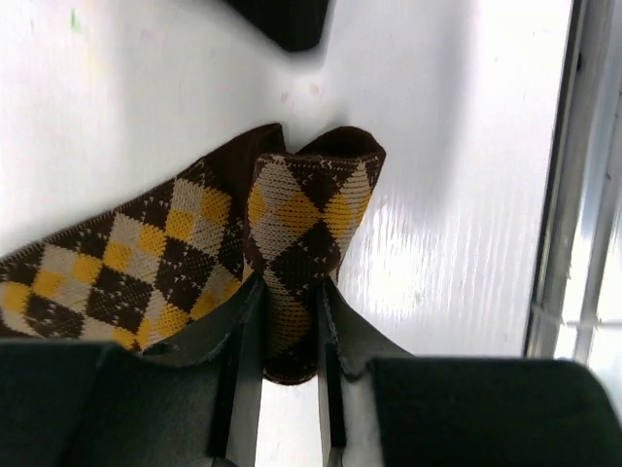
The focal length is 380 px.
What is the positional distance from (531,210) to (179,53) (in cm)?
17.6

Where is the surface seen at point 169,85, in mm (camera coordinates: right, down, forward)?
(-62, -66, 167)

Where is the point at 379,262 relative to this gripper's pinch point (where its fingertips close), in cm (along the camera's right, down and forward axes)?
(3.9, -0.5, 3.3)

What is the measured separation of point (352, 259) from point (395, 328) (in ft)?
0.14

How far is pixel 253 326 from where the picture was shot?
9.0cm

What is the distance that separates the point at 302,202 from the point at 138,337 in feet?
0.35

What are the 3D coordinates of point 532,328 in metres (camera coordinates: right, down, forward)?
(0.112, 0.046, 0.189)

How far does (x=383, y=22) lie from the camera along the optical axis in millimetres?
164

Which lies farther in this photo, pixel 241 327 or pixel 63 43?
pixel 63 43

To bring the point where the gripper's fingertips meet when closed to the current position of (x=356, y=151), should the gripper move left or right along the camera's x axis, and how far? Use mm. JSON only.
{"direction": "right", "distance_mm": 25}

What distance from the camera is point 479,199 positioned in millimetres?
178

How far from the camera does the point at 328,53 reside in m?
0.17

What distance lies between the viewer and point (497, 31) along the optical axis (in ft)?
0.54

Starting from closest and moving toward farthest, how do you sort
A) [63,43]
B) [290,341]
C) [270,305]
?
[290,341] < [270,305] < [63,43]

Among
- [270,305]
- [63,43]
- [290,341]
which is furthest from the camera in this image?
[63,43]

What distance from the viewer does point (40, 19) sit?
0.528 feet

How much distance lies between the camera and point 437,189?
17.7 cm

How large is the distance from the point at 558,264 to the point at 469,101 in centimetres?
9.0

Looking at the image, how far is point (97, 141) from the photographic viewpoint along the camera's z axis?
0.557ft

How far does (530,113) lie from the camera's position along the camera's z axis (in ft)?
0.56

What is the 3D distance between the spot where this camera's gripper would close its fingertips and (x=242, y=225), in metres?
0.04

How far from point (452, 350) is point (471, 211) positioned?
7.0 centimetres

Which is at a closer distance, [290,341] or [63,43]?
[290,341]

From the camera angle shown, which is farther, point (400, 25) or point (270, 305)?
point (400, 25)

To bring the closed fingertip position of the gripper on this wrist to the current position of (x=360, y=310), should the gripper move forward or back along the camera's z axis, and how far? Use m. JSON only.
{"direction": "forward", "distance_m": 0.036}

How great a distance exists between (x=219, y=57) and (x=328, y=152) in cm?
6.3

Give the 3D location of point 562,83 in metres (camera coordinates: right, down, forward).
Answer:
(0.114, -0.069, 0.170)
